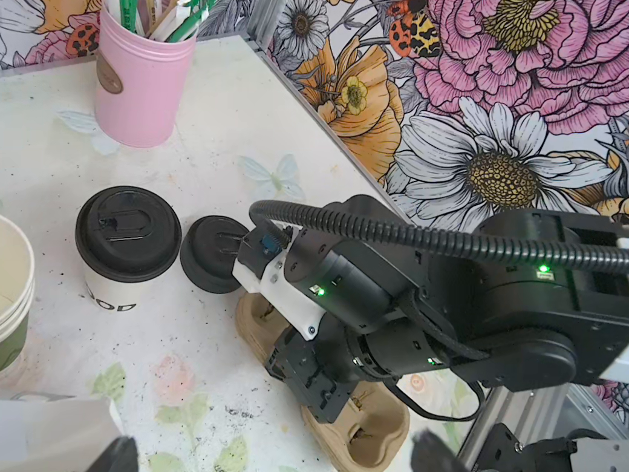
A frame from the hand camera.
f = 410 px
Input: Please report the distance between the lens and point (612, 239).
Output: About 22.8 centimetres.
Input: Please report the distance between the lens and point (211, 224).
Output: About 47.9 centimetres.
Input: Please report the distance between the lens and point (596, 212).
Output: About 61.3 centimetres.
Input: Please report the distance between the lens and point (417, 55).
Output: About 67.4 centimetres.
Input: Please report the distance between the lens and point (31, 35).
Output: About 50.6 centimetres.
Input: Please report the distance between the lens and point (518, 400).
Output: About 62.4 centimetres.
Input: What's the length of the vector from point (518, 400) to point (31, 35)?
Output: About 82.7 centimetres.
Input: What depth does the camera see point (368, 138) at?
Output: About 78.9 centimetres.
